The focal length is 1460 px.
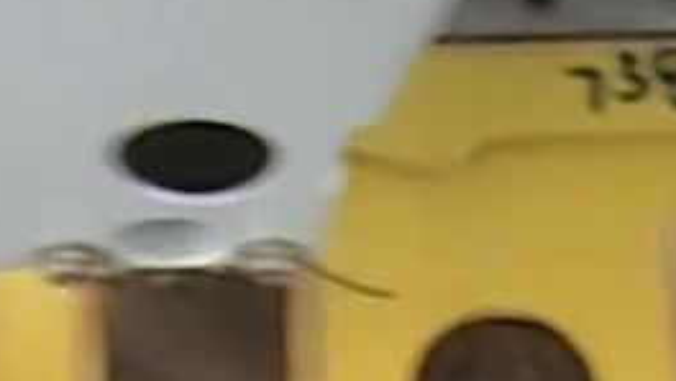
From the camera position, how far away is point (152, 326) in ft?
0.845

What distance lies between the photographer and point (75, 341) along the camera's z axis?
0.257 m

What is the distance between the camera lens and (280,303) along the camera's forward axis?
0.848 feet

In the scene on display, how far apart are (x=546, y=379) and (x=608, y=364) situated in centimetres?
1.1

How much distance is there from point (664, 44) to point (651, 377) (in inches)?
2.61

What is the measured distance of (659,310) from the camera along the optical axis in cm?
25.6

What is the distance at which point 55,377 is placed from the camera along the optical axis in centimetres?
25.4

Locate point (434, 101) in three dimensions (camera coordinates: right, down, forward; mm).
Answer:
(18, -17, 270)

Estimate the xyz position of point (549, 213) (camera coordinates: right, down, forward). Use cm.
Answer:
(3.8, 0.4, 26.5)

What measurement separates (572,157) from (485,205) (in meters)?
0.019

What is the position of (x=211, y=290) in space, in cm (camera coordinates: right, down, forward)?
(-2.2, 1.8, 26.0)

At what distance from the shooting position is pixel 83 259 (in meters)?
0.181

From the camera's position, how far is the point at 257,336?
0.256m

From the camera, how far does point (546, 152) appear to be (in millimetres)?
269

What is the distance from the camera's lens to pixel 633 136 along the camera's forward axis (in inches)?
10.62

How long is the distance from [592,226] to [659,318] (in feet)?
0.068

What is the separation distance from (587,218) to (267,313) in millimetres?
60
